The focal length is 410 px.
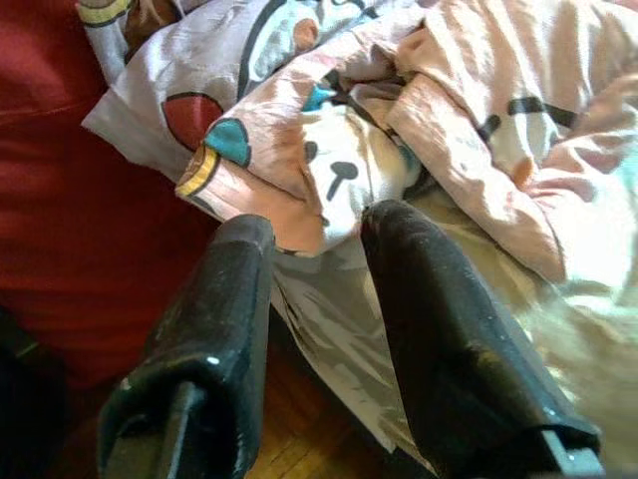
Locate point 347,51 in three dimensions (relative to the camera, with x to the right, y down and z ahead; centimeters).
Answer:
(3.2, -17.1, 36.3)

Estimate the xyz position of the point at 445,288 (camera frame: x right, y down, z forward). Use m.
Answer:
(0.020, 0.008, 0.061)

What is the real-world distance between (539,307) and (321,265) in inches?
5.99

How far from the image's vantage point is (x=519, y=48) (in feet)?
0.90

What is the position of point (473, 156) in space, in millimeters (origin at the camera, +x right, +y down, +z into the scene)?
(104, -53, 257)

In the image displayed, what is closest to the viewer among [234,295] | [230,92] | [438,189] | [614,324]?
[234,295]

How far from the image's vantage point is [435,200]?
11.13 inches

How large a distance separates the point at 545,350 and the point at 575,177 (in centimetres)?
11.5

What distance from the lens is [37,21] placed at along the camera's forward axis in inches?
14.54

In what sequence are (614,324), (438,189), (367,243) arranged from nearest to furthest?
(367,243), (614,324), (438,189)

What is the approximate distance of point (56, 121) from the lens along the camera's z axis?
418mm

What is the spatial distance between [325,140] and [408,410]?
23.3cm

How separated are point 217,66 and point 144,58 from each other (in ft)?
0.23

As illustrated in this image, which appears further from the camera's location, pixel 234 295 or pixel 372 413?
pixel 372 413

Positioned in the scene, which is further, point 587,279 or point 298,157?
point 298,157

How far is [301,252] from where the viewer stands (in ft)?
0.89

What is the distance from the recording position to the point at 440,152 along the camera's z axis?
0.26m

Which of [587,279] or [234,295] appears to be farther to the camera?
[587,279]

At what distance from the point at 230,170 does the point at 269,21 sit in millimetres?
168

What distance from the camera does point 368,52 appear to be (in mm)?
322

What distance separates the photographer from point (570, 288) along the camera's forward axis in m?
0.24

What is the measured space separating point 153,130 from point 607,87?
373mm

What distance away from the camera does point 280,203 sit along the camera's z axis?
301mm
